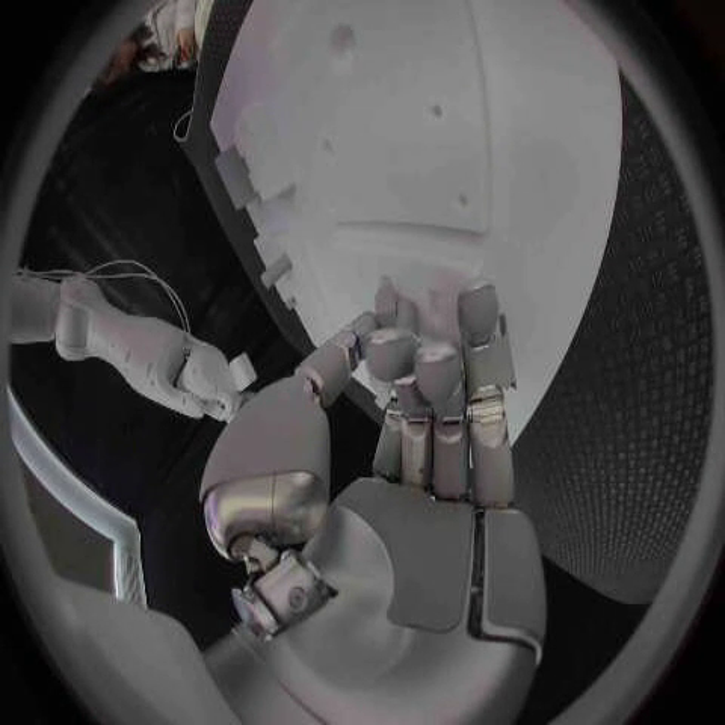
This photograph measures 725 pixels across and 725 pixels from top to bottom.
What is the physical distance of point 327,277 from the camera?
0.673 ft

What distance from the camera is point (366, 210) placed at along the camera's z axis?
0.11 meters

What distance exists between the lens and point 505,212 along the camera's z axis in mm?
65

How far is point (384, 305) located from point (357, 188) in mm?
61

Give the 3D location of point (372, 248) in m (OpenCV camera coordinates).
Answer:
(0.005, -0.062, 0.131)

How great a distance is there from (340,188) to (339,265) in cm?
6.4

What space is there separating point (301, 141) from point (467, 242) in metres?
0.12

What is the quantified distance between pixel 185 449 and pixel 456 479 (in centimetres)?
182.9

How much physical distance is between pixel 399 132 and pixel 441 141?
0.02 m

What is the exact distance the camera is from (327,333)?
1.023 ft

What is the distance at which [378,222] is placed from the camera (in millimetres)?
120

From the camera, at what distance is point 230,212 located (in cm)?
33.5

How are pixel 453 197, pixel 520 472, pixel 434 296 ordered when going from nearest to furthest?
pixel 453 197 < pixel 434 296 < pixel 520 472

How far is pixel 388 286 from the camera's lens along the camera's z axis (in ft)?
0.45

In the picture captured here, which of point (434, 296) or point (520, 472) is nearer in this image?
point (434, 296)

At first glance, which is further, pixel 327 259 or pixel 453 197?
pixel 327 259

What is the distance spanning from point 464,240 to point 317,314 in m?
0.22

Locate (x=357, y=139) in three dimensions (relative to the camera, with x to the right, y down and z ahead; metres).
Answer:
(-0.004, -0.092, 0.083)

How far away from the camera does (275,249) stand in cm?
23.6

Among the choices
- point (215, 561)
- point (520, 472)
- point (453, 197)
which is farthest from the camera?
point (215, 561)

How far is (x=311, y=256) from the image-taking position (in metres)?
0.20

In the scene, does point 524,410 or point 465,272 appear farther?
point 524,410

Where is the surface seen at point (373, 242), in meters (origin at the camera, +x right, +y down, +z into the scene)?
(0.006, -0.066, 0.132)
